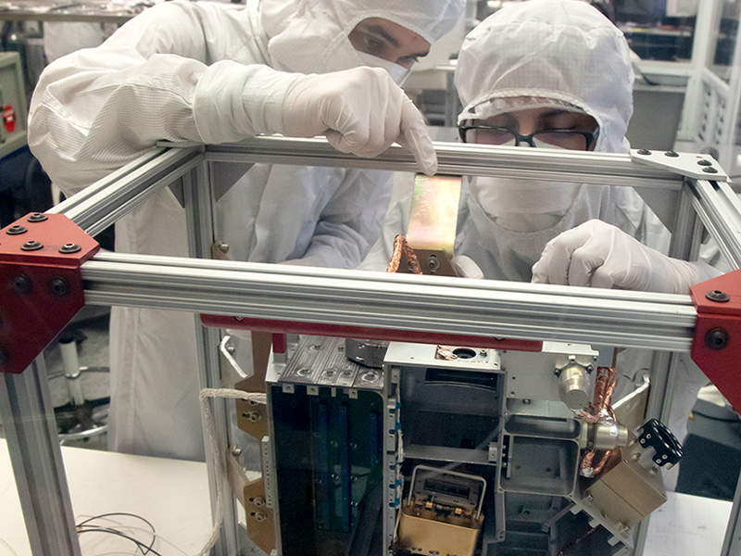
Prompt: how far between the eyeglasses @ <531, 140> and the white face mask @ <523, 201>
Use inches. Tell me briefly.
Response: About 2.7in.

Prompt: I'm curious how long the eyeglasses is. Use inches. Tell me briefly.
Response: I make the eyeglasses about 6.0in.

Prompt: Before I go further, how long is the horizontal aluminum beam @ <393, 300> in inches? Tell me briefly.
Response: Approximately 17.9in.

